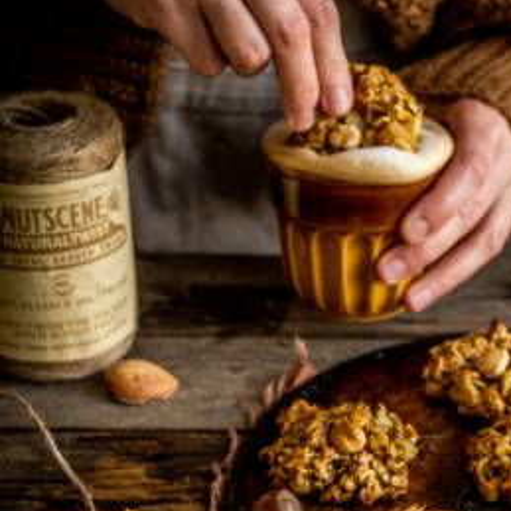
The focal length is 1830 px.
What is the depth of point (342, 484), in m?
0.752
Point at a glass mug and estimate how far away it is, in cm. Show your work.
Pixel: (348, 216)
Opposite edges: (318, 308), (427, 119)
Size in the image = √((427 - 318)² + (308 - 119)²) = 218 px
Actual size ≈ 9.8 cm
Distance from the camera = focal length × actual size / size in the image = 1830 × 9.8 / 218 = 82.3 cm
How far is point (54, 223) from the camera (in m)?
0.777
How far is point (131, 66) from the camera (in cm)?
88.1
